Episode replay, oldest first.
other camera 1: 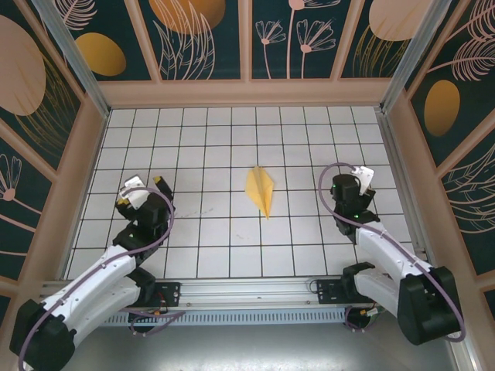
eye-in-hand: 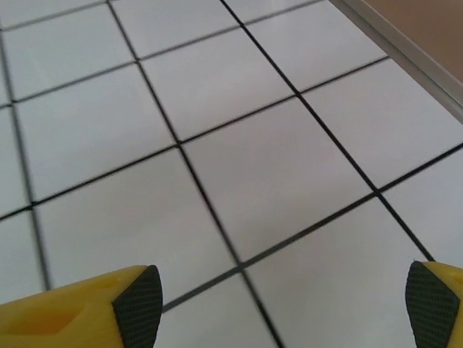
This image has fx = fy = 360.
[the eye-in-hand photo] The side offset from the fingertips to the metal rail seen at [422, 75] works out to 0.12 metres right.
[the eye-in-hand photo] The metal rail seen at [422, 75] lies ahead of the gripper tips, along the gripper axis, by 0.23 metres.
